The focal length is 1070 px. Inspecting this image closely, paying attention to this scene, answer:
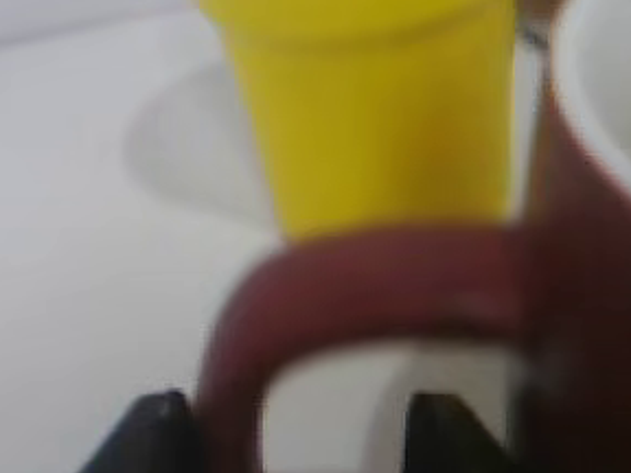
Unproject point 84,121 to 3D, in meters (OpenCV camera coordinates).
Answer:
(-0.058, -0.029, 0.266)

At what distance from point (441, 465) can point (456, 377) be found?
0.255ft

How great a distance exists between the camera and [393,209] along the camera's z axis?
193 millimetres

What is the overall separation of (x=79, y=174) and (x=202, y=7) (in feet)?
0.261

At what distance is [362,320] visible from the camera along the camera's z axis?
9.6cm

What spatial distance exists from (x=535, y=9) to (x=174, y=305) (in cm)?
11.2

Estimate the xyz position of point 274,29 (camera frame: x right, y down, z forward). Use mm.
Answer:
(-6, -33, 168)

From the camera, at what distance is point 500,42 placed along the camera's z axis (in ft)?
0.606

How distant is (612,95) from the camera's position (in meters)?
0.111

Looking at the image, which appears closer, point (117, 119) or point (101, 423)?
point (101, 423)

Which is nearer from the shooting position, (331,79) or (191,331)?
(331,79)

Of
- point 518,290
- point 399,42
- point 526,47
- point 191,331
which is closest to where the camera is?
point 518,290

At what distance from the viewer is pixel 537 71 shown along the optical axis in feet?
0.817

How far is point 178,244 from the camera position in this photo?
0.714 feet

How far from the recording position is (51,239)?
0.226 meters

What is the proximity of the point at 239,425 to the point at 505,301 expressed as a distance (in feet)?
0.097

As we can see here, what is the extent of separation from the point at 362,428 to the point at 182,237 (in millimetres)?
66

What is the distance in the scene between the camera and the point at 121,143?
10.00 inches

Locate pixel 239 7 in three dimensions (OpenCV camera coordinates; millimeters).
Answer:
(-12, -36, 169)

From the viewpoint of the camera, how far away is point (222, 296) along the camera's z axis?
0.664 ft

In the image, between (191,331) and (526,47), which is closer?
(191,331)

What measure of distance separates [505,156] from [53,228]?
0.096 m

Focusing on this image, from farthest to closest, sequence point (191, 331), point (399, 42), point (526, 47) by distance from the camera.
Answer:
1. point (526, 47)
2. point (191, 331)
3. point (399, 42)
